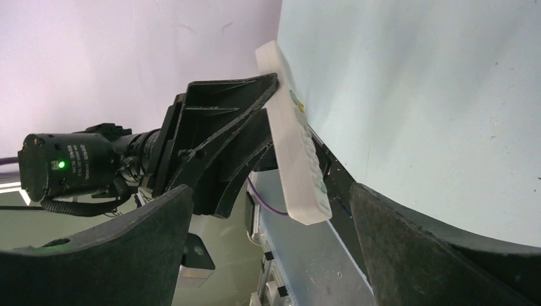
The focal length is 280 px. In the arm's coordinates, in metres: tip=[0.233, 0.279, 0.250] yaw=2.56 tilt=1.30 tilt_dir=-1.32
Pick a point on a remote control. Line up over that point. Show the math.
Remote control: pixel (297, 160)
Spot straight below the gripper: (312, 181)
Error right in the picture: about -0.015 m
Error up in the picture: about 0.010 m
Picture right, in the arm's axes = (cos(yaw), sin(yaw)) = (cos(2.56), sin(2.56)) = (-0.836, 0.549)
Picture up, in the arm's axes = (-sin(yaw), cos(yaw)) = (-0.549, -0.836)
Move = error right * picture right + error up * picture up = -0.015 * (-0.836, 0.549) + 0.010 * (-0.549, -0.836) = (0.007, -0.017) m
Target = tip + move = (0.233, 0.279) + (0.007, -0.017) = (0.240, 0.262) m
Distance to move = sqrt(0.007^2 + (-0.017)^2) = 0.018 m
Lined up already (within 0.02 m)? 0.018 < 0.02, so yes
